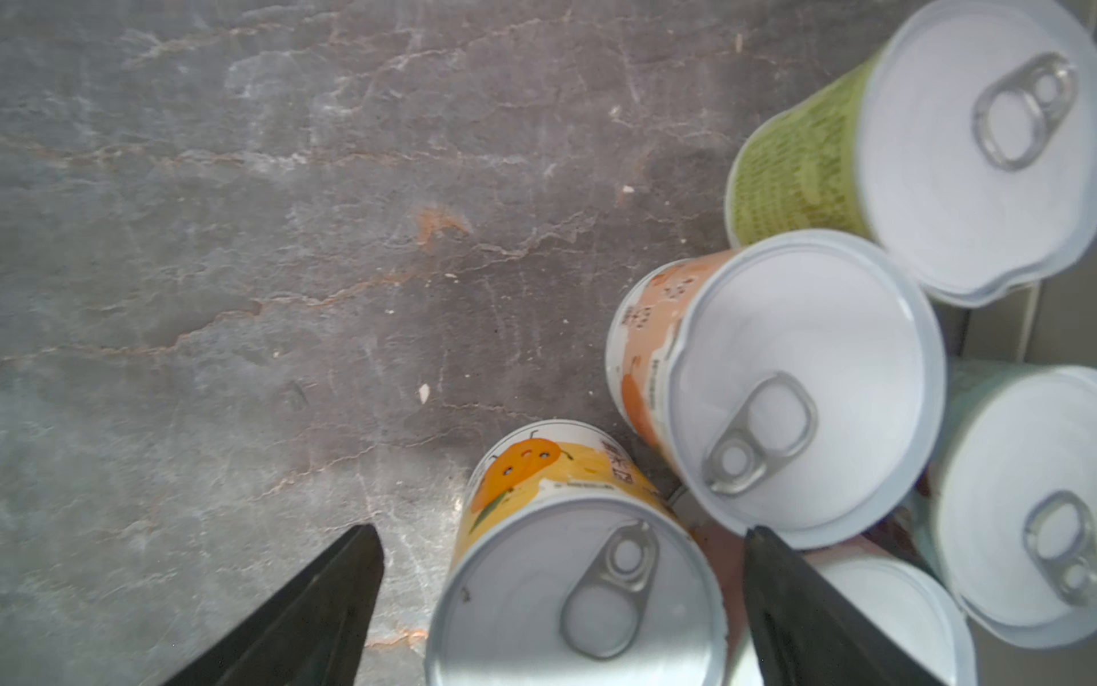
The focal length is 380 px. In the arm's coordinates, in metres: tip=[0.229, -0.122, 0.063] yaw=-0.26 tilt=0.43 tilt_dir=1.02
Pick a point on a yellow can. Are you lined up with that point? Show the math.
Yellow can: at (576, 593)
Where the gripper would land: (552, 552)
Gap right in the picture ~ 0.005 m
Gap up in the picture ~ -0.008 m
Picture right, in the arm's axes = (cos(yaw), sin(yaw)) = (cos(-0.26), sin(-0.26)) = (0.966, -0.257)
Picture up, in the arm's axes = (-sin(yaw), cos(yaw)) = (0.257, 0.966)
Move = gap right * picture right + gap up * picture up = 0.005 * (0.966, -0.257) + (-0.008) * (0.257, 0.966) = (0.003, -0.009) m
New position = tip + move = (0.229, -0.122) + (0.003, -0.009) = (0.232, -0.131) m
Distance to move = sqrt(0.003**2 + (-0.009)**2) = 0.009 m
Lined up (within 0.02 m)? 0.009 < 0.02, so yes
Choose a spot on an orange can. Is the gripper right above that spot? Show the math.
Orange can: at (789, 381)
Where the gripper would land: (552, 552)
Gap right in the picture ~ 0.060 m
Gap up in the picture ~ 0.038 m
Picture right, in the arm's axes = (cos(yaw), sin(yaw)) = (cos(-0.26), sin(-0.26)) = (0.966, -0.257)
Picture up, in the arm's axes = (-sin(yaw), cos(yaw)) = (0.257, 0.966)
Move = gap right * picture right + gap up * picture up = 0.060 * (0.966, -0.257) + 0.038 * (0.257, 0.966) = (0.068, 0.021) m
New position = tip + move = (0.229, -0.122) + (0.068, 0.021) = (0.297, -0.101) m
Distance to move = sqrt(0.068**2 + 0.021**2) = 0.071 m
Lined up (within 0.02 m)? 0.071 >= 0.02, so no
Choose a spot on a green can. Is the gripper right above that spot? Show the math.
Green can: at (950, 142)
Where the gripper would land: (552, 552)
Gap right in the picture ~ 0.103 m
Gap up in the picture ~ 0.095 m
Picture right, in the arm's axes = (cos(yaw), sin(yaw)) = (cos(-0.26), sin(-0.26)) = (0.966, -0.257)
Picture up, in the arm's axes = (-sin(yaw), cos(yaw)) = (0.257, 0.966)
Move = gap right * picture right + gap up * picture up = 0.103 * (0.966, -0.257) + 0.095 * (0.257, 0.966) = (0.124, 0.065) m
New position = tip + move = (0.229, -0.122) + (0.124, 0.065) = (0.353, -0.057) m
Distance to move = sqrt(0.124**2 + 0.065**2) = 0.140 m
Lined up (within 0.02 m)? 0.140 >= 0.02, so no
